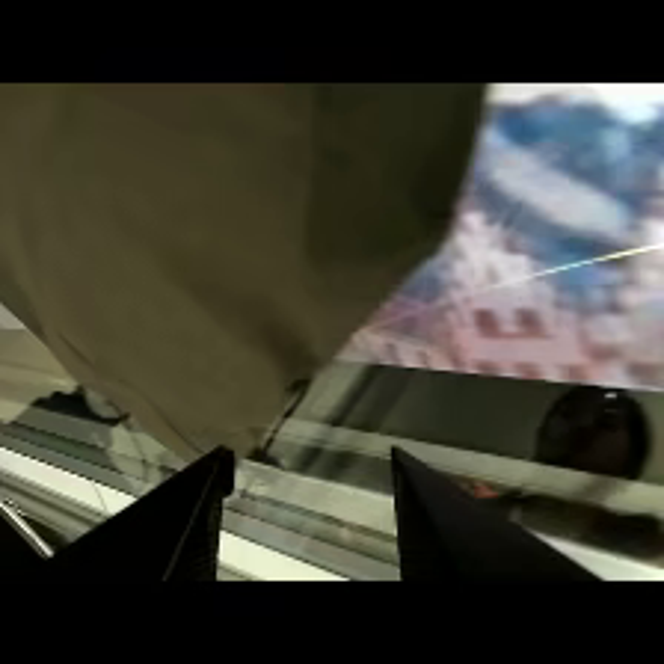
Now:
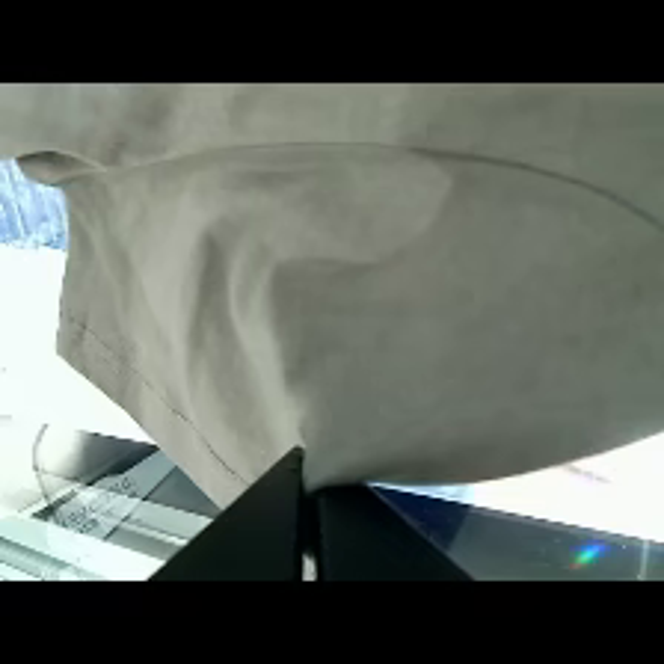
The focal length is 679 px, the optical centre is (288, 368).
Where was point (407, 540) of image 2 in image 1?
on the gripper
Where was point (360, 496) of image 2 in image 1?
on the gripper
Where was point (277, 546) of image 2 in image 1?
on the gripper
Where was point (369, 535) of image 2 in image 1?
on the gripper
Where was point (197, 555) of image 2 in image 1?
on the gripper
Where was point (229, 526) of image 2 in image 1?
on the gripper
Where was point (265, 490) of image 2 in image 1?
on the gripper
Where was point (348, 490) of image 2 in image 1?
on the gripper
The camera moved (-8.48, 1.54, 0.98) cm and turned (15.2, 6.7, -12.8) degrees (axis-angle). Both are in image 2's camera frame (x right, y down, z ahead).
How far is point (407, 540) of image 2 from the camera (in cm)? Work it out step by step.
In image 1: it moves with the camera, so can't triangulate
Depth: about 13.5 cm
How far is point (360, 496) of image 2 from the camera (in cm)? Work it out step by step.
In image 1: it moves with the camera, so can't triangulate
Depth: about 15.7 cm
